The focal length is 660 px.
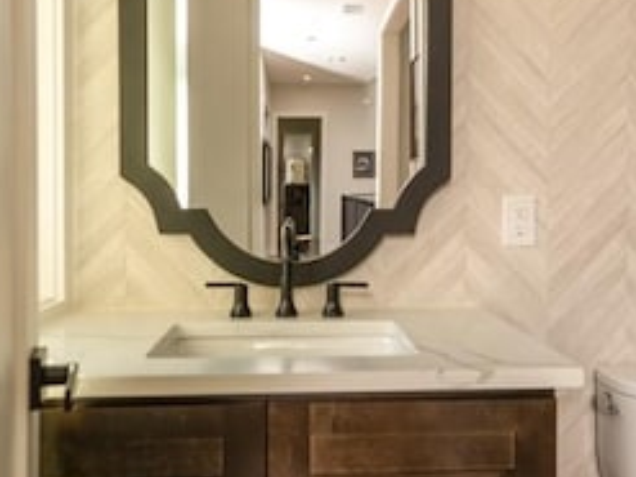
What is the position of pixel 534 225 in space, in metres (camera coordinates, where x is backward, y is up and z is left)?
(-1.59, 0.03, -0.54)

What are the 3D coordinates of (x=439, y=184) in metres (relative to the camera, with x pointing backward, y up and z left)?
(-1.57, 0.13, -0.30)

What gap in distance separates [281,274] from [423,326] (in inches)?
14.1

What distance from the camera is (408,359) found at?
3.71 ft

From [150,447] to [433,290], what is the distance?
788mm

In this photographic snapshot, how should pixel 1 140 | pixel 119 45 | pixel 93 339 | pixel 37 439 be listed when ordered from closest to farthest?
pixel 1 140
pixel 37 439
pixel 93 339
pixel 119 45

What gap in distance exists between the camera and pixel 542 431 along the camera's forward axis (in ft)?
3.50

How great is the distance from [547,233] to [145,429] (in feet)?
3.40

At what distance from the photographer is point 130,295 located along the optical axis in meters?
1.61

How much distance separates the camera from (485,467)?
3.51 feet

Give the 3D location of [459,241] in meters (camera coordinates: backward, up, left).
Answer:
(-1.60, -0.01, -0.36)

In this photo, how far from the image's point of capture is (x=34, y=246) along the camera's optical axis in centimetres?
92

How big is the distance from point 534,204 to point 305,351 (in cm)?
67

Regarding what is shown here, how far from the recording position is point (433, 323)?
145 centimetres

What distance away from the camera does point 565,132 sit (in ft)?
5.18

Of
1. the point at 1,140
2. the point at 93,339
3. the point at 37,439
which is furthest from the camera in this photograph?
the point at 93,339

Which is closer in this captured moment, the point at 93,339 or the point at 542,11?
the point at 93,339

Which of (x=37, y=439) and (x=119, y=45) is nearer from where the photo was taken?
(x=37, y=439)

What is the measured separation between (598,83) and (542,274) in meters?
0.49

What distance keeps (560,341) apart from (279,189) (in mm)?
789

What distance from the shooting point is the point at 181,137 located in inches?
62.5

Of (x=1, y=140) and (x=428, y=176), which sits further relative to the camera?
(x=428, y=176)

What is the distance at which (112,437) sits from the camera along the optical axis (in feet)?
3.53
